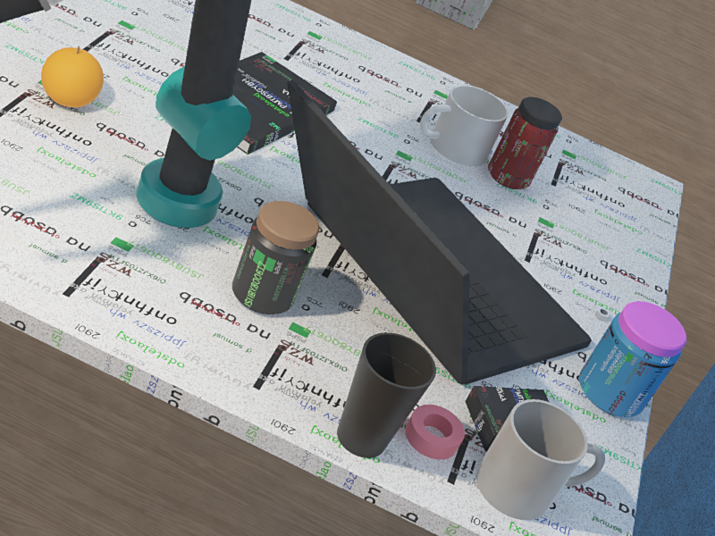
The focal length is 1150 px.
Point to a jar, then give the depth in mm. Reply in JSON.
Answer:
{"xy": [275, 257], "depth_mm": 1197}

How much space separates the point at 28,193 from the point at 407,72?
2.349 ft

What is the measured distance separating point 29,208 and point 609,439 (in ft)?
2.26

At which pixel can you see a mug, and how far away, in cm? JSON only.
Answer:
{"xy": [531, 473], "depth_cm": 110.5}

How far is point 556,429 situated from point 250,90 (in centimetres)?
66.7

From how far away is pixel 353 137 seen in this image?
1595 millimetres

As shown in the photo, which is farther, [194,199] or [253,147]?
[253,147]

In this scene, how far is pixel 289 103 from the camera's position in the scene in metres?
1.57

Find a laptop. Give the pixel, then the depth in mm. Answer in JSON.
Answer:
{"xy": [424, 264], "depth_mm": 1176}

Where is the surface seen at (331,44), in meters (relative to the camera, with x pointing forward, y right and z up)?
(1.784, -0.041, 0.347)

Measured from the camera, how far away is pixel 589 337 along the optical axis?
1.40 metres

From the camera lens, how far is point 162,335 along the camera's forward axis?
1.18 metres

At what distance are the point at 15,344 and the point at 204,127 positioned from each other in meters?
1.04

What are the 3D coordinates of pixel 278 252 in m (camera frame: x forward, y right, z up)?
(1.193, -0.082, 0.016)

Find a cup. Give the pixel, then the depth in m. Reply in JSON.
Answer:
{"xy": [381, 397], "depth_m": 1.077}

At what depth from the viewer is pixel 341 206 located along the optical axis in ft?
4.34

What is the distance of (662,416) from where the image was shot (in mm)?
2580

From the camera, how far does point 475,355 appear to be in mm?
1299

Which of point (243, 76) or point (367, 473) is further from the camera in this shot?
point (243, 76)

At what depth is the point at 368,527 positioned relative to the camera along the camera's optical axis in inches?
81.00

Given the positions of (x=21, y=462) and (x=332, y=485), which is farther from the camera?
(x=332, y=485)
